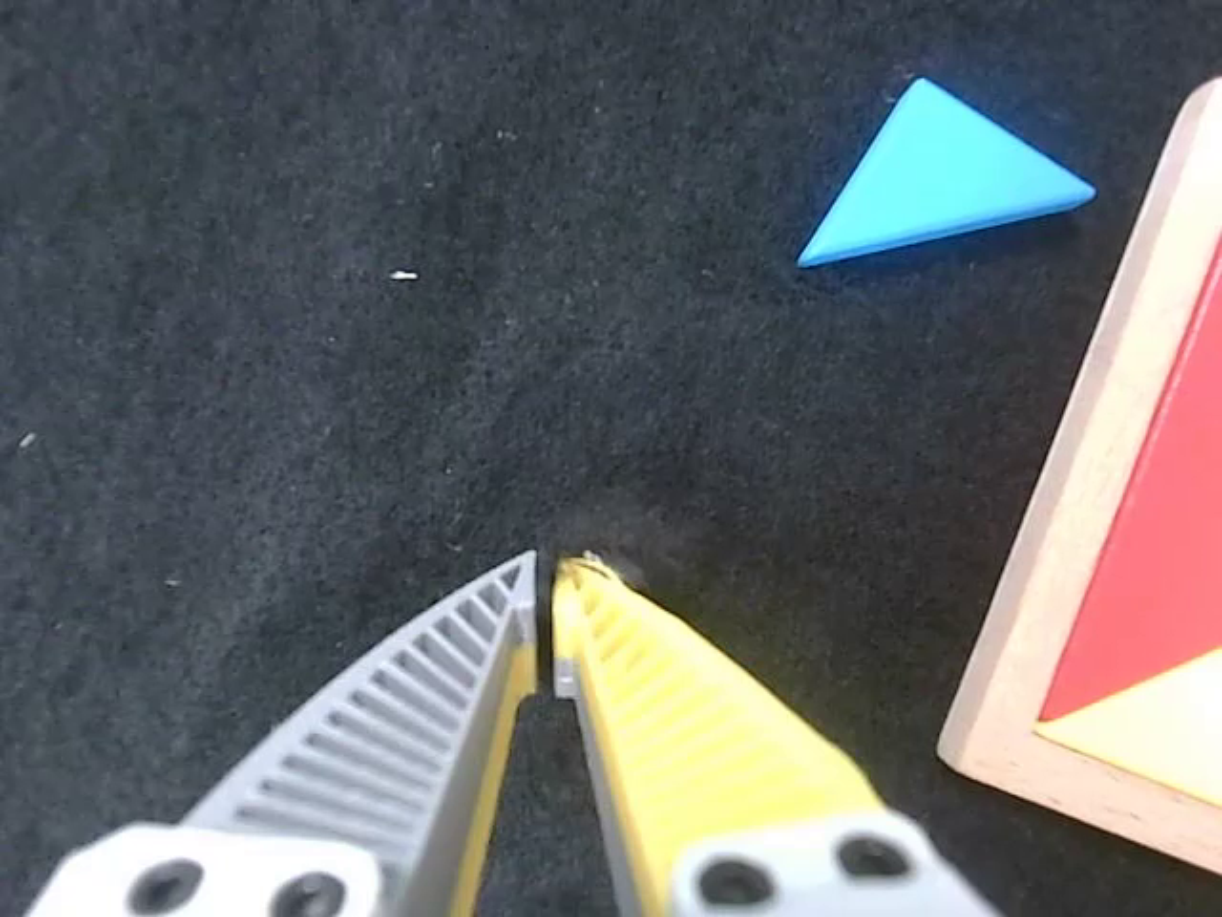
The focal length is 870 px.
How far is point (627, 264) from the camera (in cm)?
14.7
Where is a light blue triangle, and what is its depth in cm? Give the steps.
Location: (946, 176)
Endpoints: (914, 81), (948, 238)
Size in pixels = √((948 - 914)² + (238 - 81)²) = 161 px
Real size ≈ 2.5 cm
Distance from the camera = focal length · real size / size in pixels = 870 · 2.5 / 161 = 13.5 cm
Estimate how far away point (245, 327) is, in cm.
14.7
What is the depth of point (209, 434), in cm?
14.6
